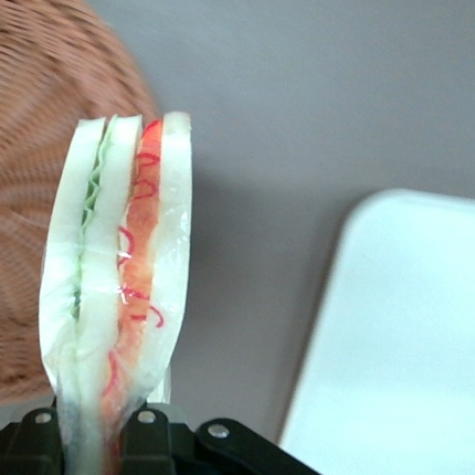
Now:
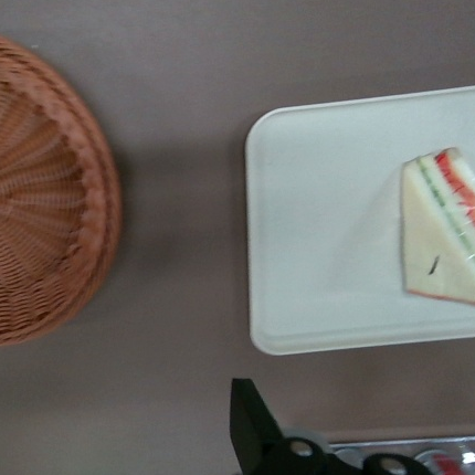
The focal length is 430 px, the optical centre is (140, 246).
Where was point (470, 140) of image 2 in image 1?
out of view
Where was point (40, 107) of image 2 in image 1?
[90, 104]
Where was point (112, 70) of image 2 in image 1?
[198, 82]
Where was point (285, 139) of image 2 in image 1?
[395, 233]
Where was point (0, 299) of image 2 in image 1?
out of view
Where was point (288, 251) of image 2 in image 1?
[353, 372]
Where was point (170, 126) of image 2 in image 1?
[252, 175]
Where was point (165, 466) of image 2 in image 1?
out of view
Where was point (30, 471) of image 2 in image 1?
out of view
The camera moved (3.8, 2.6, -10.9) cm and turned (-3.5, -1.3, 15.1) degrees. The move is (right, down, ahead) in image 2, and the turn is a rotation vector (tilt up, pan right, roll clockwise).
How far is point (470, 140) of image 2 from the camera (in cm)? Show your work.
Same point in image 1: out of view, so can't triangulate
Depth by eye ≈ 40.0 cm
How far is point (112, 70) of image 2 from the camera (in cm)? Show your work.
Same point in image 1: (198, 82)
Lens distortion: small
With the camera's turn undone = (198, 82) rotated by (3.5, 1.3, -15.1) degrees = (160, 40)
Shift in x = 160 - 112 = 48 px
Pixels from centre = 160 - 140 = 20 px
Depth = (focal length · move right - pixels from centre · move ahead) / shift = (430 · 3.8 - 20 · (-10.9)) / 48 = (1634 - (-218)) / 48 = 1852 / 48 = 38.6 cm
